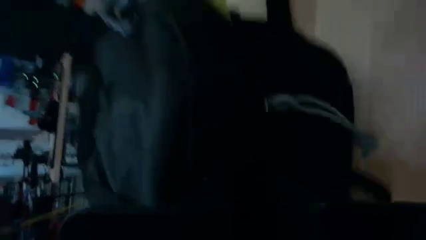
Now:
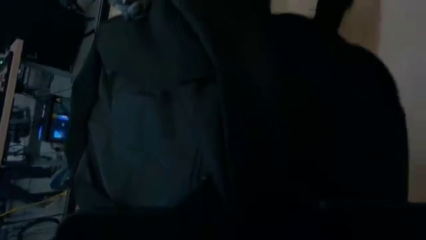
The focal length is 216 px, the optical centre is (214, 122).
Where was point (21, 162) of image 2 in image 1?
[76, 163]
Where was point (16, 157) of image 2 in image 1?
[72, 158]
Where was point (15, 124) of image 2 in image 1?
[69, 129]
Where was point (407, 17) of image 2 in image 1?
out of view
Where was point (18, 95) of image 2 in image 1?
[70, 103]
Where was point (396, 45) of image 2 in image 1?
out of view
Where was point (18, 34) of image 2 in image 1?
[67, 49]
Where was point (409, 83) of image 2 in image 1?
out of view
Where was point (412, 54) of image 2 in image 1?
out of view
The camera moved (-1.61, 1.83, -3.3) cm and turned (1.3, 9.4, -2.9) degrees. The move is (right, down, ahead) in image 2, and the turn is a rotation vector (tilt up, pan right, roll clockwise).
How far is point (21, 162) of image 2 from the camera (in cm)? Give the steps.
Same point in image 1: (76, 163)
Lens distortion: small
Corrected for the turn = (76, 163) rotated by (-1.3, -9.4, 2.9) degrees = (16, 165)
Disparity in x = 16 - 21 = -5 px, too small to triangulate
Depth by eye ≈ 230.9 cm
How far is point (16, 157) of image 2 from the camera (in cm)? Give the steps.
Same point in image 1: (72, 158)
Lens distortion: small
Corrected for the turn = (72, 158) rotated by (-1.3, -9.4, 2.9) degrees = (12, 159)
Disparity in x = 12 - 16 = -4 px, too small to triangulate
Depth by eye ≈ 229.5 cm
